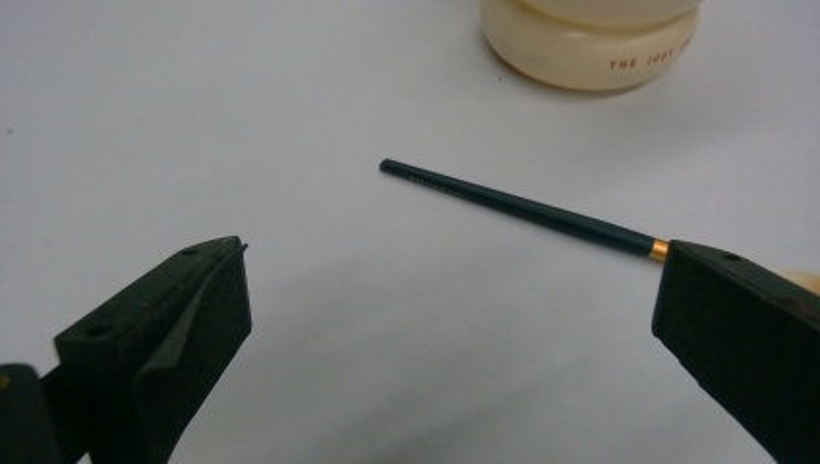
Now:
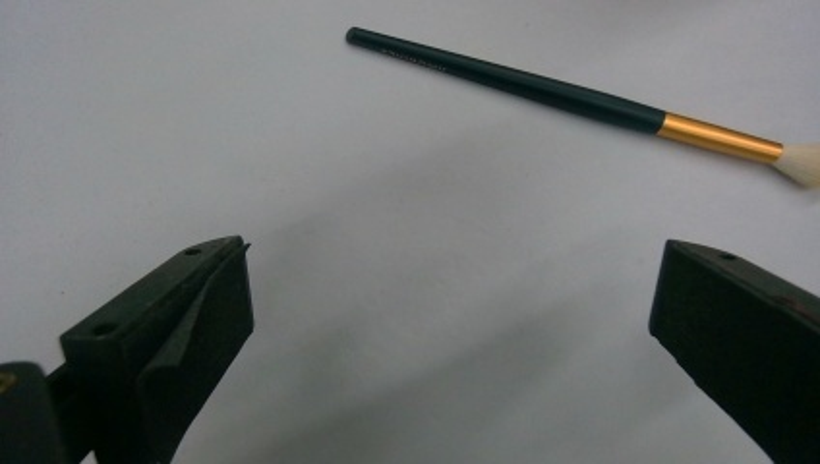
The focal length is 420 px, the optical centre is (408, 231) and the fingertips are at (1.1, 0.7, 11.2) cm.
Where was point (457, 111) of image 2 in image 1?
[473, 231]
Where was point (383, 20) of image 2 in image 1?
[411, 153]
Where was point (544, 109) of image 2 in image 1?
[549, 232]
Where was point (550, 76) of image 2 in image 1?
[556, 205]
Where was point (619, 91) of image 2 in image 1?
[614, 220]
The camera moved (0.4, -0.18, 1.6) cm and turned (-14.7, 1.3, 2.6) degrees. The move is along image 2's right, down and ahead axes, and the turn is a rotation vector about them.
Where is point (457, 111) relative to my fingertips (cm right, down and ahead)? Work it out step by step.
In image 1: (473, 231)
Lens distortion: small
With the camera's turn undone = (473, 231) rotated by (14.7, -1.3, -2.6) degrees = (463, 118)
Disparity in y = 118 − 111 = 7 px, too small to triangulate
Estimated depth ≈ 13.7 cm
Right of the camera = (x − centre x) × depth / focal length = (457 − 408) × 13.7 / 420 = 1.6 cm
Down from the camera = (y − centre y) × depth / focal length = (111 − 231) × 13.7 / 420 = -3.9 cm
Offset = (right, down, depth) − fingertips = (1.6, -3.9, 13.7) − (1.1, 0.7, 11.2) = (0.5, -4.6, 2.5) cm
Between the fingers? no
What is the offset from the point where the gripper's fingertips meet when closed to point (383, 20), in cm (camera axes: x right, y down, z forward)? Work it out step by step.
In image 1: (411, 153)
Lens distortion: small, but there's too little parallax to triangulate reliably
Estimated depth ≈ 14.9 cm
Right of the camera = (x − centre x) × depth / focal length = (383 − 408) × 14.9 / 420 = -0.9 cm
Down from the camera = (y − centre y) × depth / focal length = (20 − 231) × 14.9 / 420 = -7.5 cm
Offset = (right, down, depth) − fingertips = (-0.9, -7.5, 14.9) − (1.1, 0.7, 11.2) = (-2.0, -8.2, 3.7) cm
Between the fingers? no
